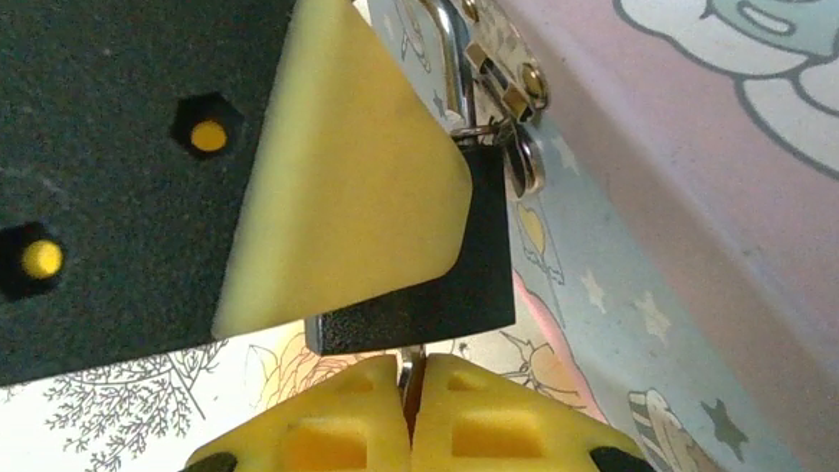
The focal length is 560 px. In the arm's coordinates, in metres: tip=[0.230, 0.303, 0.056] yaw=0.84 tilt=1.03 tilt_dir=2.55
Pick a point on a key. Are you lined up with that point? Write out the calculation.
Key: pixel (409, 366)
Spot straight below the gripper: (412, 389)
Offset right in the image ≈ 0.002 m
Offset up in the image ≈ 0.001 m
Image right, in the arm's axes = (cos(yaw), sin(yaw)) = (cos(0.84), sin(0.84)) = (0.667, 0.745)
Image up, in the arm's axes = (-sin(yaw), cos(yaw)) = (-0.745, 0.667)
Move = offset right × image right + offset up × image up = 0.002 × (0.667, 0.745) + 0.001 × (-0.745, 0.667) = (0.001, 0.002) m
New position = tip + move = (0.230, 0.303) + (0.001, 0.002) = (0.231, 0.305) m
Distance to move = √(0.001² + 0.002²) = 0.002 m
Lined up (within 0.02 m)? 0.002 < 0.02, so yes
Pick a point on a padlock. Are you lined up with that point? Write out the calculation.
Padlock: pixel (438, 287)
Spot straight below the gripper: (412, 389)
Offset right in the image ≈ 0.009 m
Offset up in the image ≈ 0.008 m
Image right, in the arm's axes = (cos(yaw), sin(yaw)) = (cos(0.84), sin(0.84)) = (0.667, 0.745)
Image up, in the arm's axes = (-sin(yaw), cos(yaw)) = (-0.745, 0.667)
Move = offset right × image right + offset up × image up = 0.009 × (0.667, 0.745) + 0.008 × (-0.745, 0.667) = (0.000, 0.012) m
New position = tip + move = (0.230, 0.303) + (0.000, 0.012) = (0.230, 0.315) m
Distance to move = √(0.000² + 0.012²) = 0.012 m
Lined up (within 0.02 m)? 0.012 < 0.02, so yes
